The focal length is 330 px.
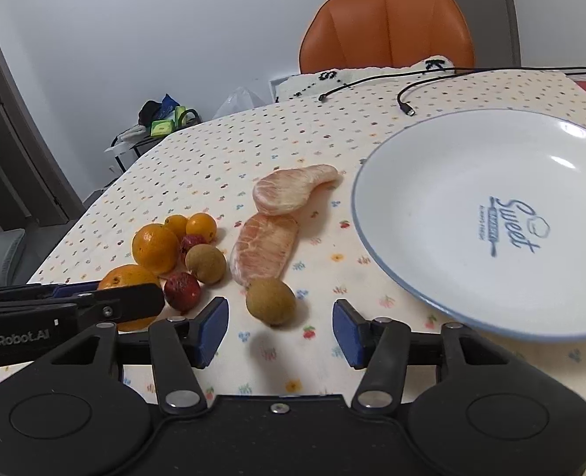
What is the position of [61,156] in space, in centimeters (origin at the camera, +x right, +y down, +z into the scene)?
(-192.4, -66.8, 216.8)

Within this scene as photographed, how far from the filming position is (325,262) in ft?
0.68

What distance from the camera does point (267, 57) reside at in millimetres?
1559

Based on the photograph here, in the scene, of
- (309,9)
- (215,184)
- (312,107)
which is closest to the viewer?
(215,184)

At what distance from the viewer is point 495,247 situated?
0.540 feet

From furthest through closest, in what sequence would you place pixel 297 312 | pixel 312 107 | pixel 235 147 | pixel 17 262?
pixel 17 262
pixel 312 107
pixel 235 147
pixel 297 312

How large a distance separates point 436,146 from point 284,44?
1.59 metres

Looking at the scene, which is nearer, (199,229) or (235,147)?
(199,229)

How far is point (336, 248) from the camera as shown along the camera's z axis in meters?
0.21

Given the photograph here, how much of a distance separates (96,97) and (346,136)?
7.464ft

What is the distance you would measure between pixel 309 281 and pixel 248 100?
5.041 ft

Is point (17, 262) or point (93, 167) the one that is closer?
point (17, 262)

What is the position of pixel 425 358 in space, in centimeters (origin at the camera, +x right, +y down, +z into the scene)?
(4.0, 3.6, 8.8)

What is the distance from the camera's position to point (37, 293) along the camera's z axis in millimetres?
164

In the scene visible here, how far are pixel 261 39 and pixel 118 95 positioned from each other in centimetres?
107.9

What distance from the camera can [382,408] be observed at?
0.182 feet

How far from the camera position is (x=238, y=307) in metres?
0.20

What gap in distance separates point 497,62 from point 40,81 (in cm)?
313.4

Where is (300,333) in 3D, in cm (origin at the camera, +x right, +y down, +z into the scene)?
(0.4, 5.1, 17.1)

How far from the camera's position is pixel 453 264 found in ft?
0.55

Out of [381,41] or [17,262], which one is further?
[17,262]

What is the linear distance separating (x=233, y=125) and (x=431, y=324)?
0.43 metres

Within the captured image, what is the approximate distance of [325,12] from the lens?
753mm
